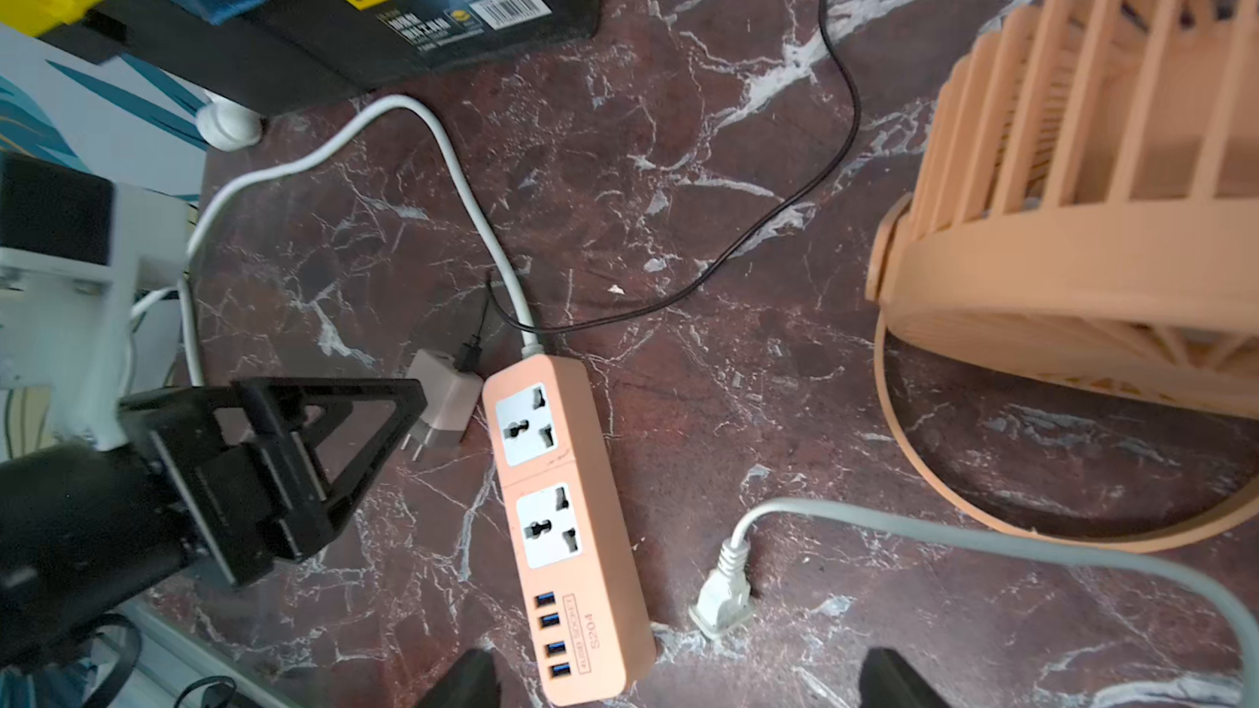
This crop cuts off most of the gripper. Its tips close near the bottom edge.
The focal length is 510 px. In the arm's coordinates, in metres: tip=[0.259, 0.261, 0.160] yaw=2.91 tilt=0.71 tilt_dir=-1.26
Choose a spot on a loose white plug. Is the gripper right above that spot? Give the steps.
Loose white plug: pixel (724, 594)
Going straight down, the gripper lands at: (812, 549)
Offset right in the picture ≈ -0.032 m
Offset up in the picture ≈ -0.016 m
Picture right, in the arm's axes = (cos(yaw), sin(yaw)) = (cos(2.91), sin(2.91)) = (-0.973, 0.230)
Picture up, in the arm's axes = (-sin(yaw), cos(yaw)) = (-0.230, -0.973)
Move = offset right * picture right + offset up * picture up = -0.032 * (-0.973, 0.230) + (-0.016) * (-0.230, -0.973) = (0.035, 0.008) m
New position = tip + move = (0.259, 0.261) + (0.035, 0.008) = (0.294, 0.269) m
Length of the move = sqrt(0.035^2 + 0.008^2) = 0.036 m
Lined up (within 0.02 m)? 0.036 >= 0.02, so no
